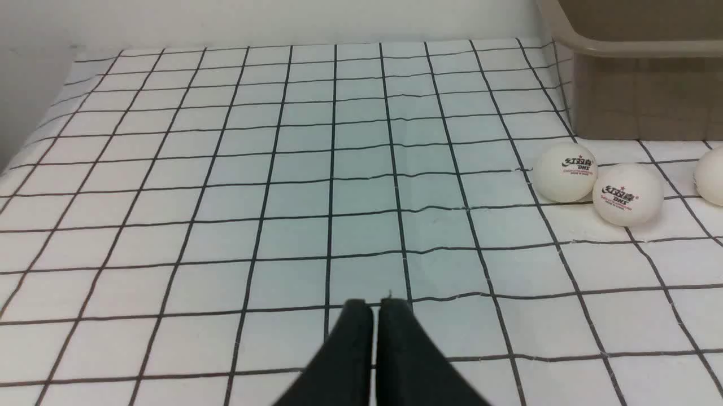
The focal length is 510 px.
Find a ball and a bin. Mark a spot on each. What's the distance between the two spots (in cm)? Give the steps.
Ball: pixel (566, 167), depth ≈ 32.3 cm
Bin: pixel (634, 49), depth ≈ 32.5 cm
Gap across the image ≈ 8.6 cm
Depth gap = 32.5 − 32.3 = 0.2 cm
Straight-line distance = √(gap across the image² + depth gap²) = √(8.6² + 0.2²) = 8.6 cm
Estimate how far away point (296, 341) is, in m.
0.27
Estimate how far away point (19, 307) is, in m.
0.29
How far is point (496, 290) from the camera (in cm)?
29.0
